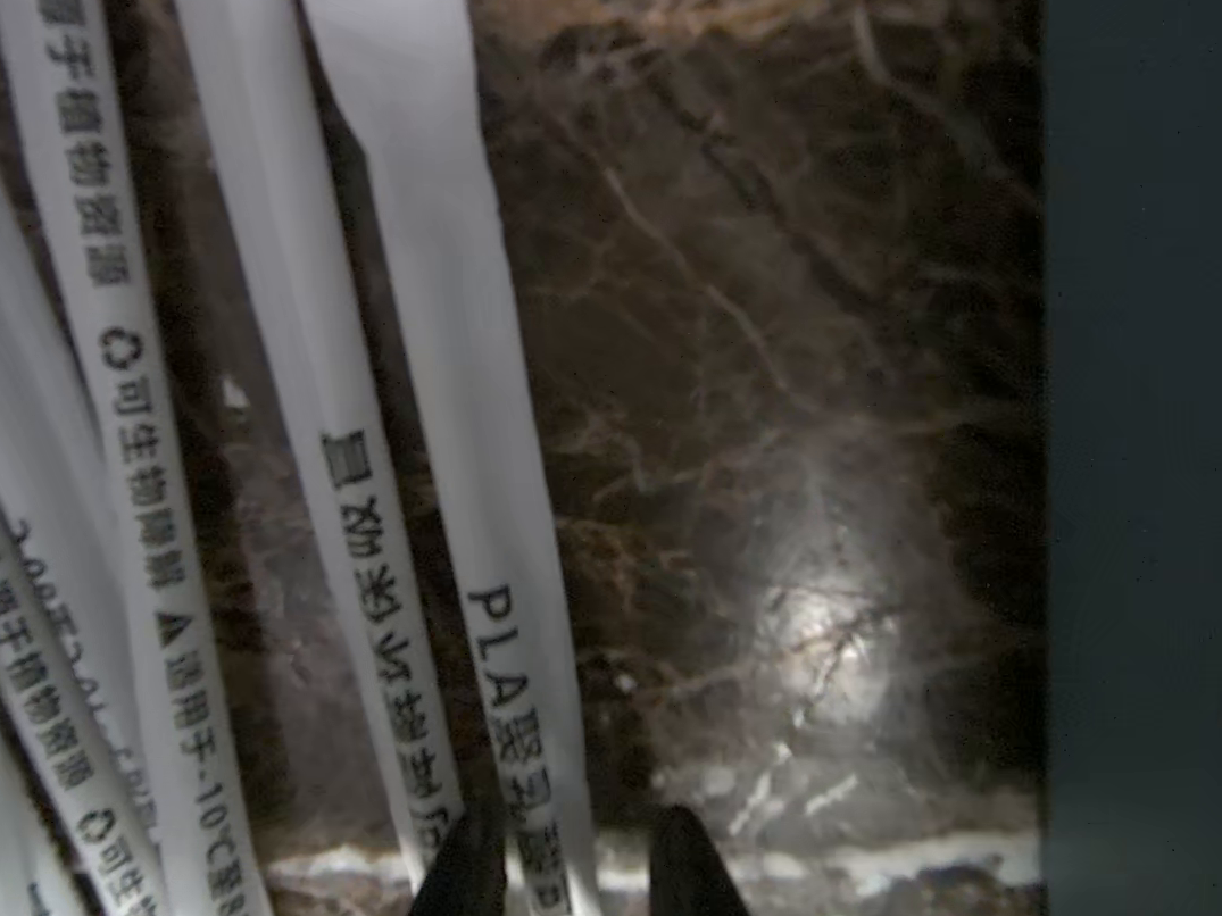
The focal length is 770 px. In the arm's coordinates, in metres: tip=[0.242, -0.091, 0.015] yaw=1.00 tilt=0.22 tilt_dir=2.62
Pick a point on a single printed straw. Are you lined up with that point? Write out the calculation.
Single printed straw: at (506, 642)
Where the gripper would land: (562, 832)
Gap right in the image ≈ -0.008 m
Gap up in the image ≈ 0.025 m
Image right, in the arm's axes = (cos(yaw), sin(yaw)) = (cos(1.00), sin(1.00)) = (0.540, 0.841)
Image up, in the arm's axes = (-sin(yaw), cos(yaw)) = (-0.841, 0.540)
Move = gap right × image right + gap up × image up = -0.008 × (0.540, 0.841) + 0.025 × (-0.841, 0.540) = (-0.025, 0.007) m
New position = tip + move = (0.242, -0.091) + (-0.025, 0.007) = (0.217, -0.084) m
Distance to move = √((-0.025)² + 0.007²) = 0.026 m
Lined up (within 0.02 m)? 0.026 ≥ 0.02, so no
